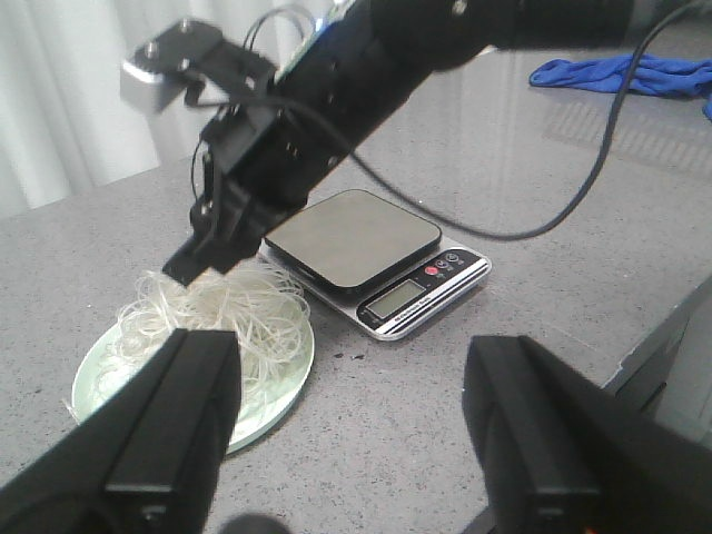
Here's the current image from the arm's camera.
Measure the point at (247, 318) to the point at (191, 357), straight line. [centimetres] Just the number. 31.0
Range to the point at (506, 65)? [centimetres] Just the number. 109.7
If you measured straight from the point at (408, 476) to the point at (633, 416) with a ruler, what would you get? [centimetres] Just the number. 30.3
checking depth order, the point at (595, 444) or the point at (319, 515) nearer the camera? point at (595, 444)
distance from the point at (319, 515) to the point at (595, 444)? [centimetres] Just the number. 29.9
